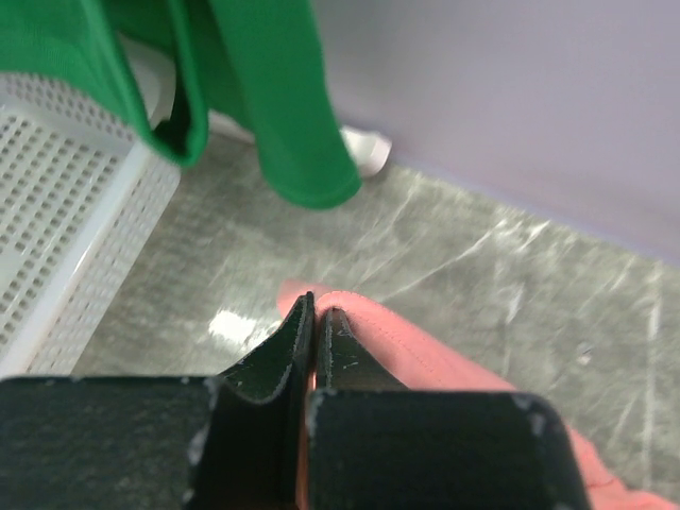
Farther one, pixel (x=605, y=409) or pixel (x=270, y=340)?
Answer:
Pixel (x=605, y=409).
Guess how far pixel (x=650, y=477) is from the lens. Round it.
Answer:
Approx. 0.27 metres.
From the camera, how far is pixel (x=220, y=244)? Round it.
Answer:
Approx. 0.33 metres.
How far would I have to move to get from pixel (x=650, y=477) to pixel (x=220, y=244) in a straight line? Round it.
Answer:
Approx. 0.34 metres.
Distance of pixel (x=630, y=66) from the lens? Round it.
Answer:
Approx. 0.19 metres.
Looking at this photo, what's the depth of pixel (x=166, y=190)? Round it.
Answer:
Approx. 0.31 metres.
